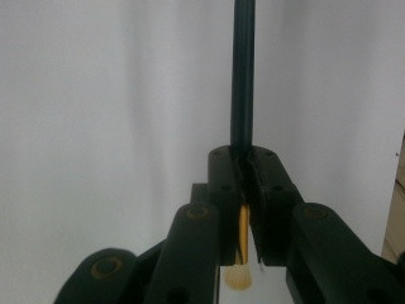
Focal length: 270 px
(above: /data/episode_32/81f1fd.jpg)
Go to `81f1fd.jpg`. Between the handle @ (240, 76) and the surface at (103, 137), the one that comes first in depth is the handle @ (240, 76).
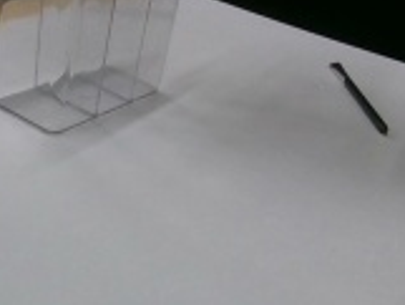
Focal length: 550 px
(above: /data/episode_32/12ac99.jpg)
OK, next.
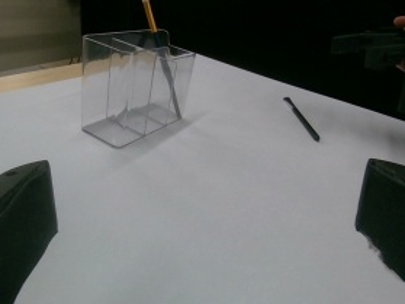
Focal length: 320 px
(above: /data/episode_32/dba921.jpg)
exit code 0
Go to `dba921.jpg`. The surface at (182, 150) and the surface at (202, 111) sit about 120 mm from each other.
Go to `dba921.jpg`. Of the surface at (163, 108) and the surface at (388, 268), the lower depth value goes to the surface at (388, 268).
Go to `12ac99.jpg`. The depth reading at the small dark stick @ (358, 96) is 524 mm.
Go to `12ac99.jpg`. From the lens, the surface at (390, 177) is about 405 mm away.
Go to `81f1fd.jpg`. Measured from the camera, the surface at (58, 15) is 145 mm away.
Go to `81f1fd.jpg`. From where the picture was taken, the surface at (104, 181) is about 158 mm away.
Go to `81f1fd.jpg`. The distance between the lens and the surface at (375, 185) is 179 mm.
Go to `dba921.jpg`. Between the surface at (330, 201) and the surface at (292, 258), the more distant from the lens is the surface at (330, 201).
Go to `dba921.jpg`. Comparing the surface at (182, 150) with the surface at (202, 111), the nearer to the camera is the surface at (182, 150).
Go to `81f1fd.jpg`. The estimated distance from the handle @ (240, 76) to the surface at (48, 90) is 115 mm.
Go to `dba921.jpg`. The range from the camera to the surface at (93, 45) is 283 mm.
